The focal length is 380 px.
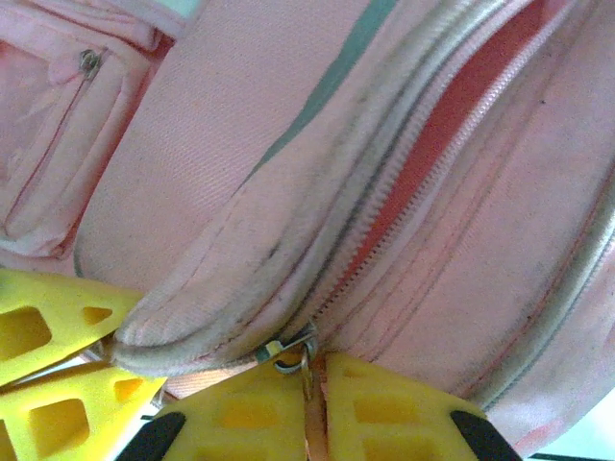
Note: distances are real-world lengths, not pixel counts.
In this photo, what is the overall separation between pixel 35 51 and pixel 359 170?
0.20 m

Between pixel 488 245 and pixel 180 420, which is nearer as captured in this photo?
pixel 180 420

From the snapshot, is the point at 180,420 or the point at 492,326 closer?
the point at 180,420

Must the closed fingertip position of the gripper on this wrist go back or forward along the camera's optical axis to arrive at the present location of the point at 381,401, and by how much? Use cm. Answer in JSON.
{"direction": "back", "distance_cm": 2.3}

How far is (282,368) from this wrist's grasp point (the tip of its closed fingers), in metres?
0.01

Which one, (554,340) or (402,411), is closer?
(402,411)

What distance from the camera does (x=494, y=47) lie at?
3.18 inches

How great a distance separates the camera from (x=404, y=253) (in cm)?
8.7

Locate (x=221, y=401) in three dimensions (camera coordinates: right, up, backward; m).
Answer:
(-0.016, -0.031, -0.069)

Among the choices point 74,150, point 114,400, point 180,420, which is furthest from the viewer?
point 74,150

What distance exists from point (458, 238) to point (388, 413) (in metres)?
0.04

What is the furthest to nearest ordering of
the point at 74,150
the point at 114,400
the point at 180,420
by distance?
the point at 74,150 → the point at 114,400 → the point at 180,420

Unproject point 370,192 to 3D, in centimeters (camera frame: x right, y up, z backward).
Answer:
(1.3, 0.8, -7.6)

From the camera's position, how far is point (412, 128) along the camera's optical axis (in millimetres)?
75

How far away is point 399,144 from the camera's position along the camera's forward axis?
0.247ft

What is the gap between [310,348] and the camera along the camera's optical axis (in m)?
0.09

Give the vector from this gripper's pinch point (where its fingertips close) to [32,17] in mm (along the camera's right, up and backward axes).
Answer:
(-141, 144, -98)

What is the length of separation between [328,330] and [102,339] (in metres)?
0.05

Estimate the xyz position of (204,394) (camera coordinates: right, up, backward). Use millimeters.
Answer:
(-19, -30, -71)

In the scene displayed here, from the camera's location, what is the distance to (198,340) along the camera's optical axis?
8.2cm

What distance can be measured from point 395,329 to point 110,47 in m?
0.18

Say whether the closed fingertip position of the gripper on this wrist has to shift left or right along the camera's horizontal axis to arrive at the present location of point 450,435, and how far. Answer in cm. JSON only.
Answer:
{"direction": "right", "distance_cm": 2.0}

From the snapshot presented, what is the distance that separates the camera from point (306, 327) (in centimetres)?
8.6

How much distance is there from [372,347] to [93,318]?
0.07 metres

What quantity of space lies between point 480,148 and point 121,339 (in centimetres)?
9.4

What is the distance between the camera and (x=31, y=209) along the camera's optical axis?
181 millimetres

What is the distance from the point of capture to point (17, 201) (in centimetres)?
18.5
